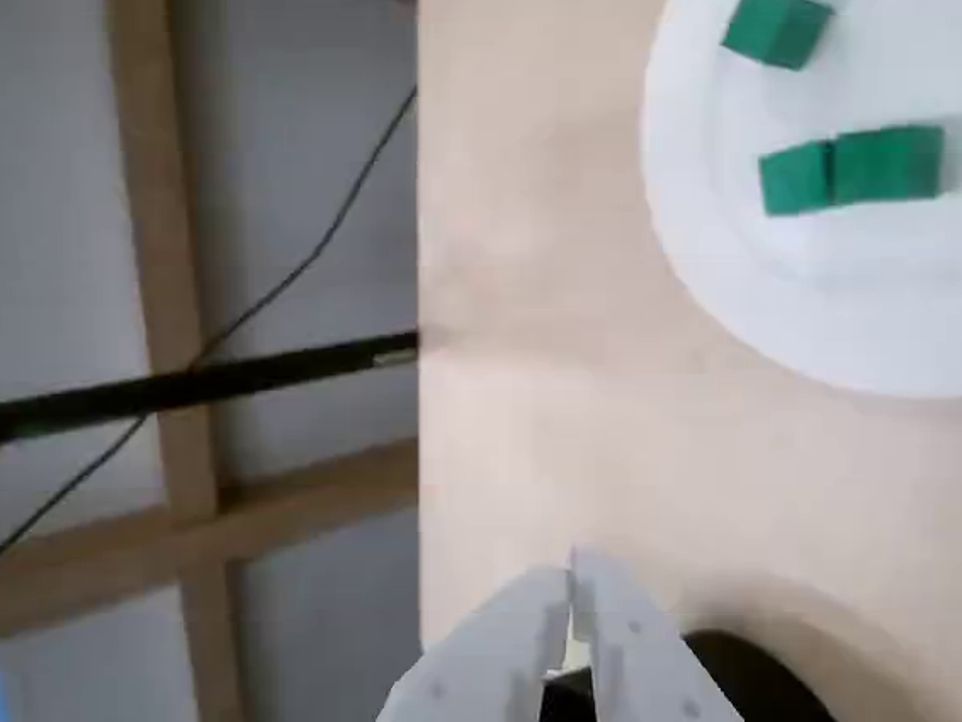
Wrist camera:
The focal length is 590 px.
Query: The green block at (x=893, y=162): how wide? I need it in cm. Tell me briefly.
Result: Just about 1.9 cm.
Query: Estimate how far from the lens the green block at (x=893, y=162) is. I need it in cm. Tell me briefly.
Result: Roughly 16.5 cm.
